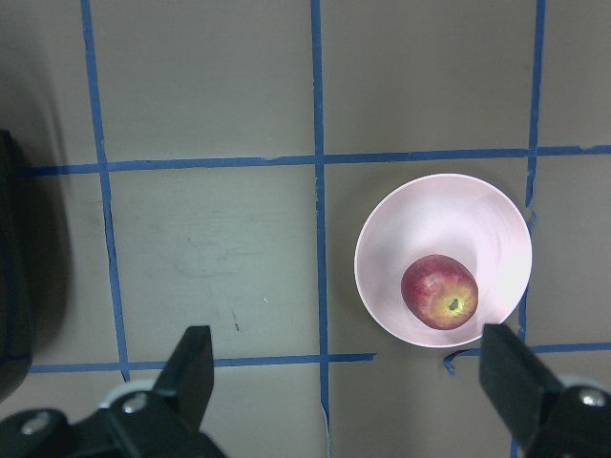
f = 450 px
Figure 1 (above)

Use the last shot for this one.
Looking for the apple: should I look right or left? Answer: right
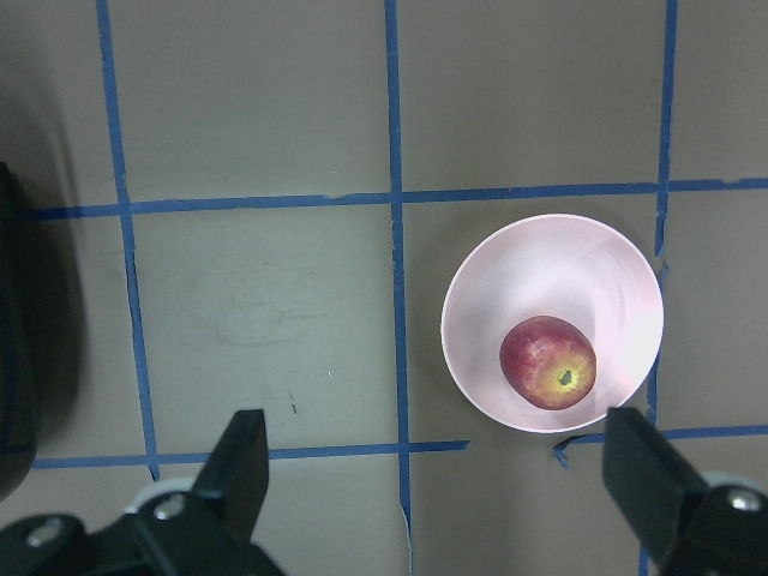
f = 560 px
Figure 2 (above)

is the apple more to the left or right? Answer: right
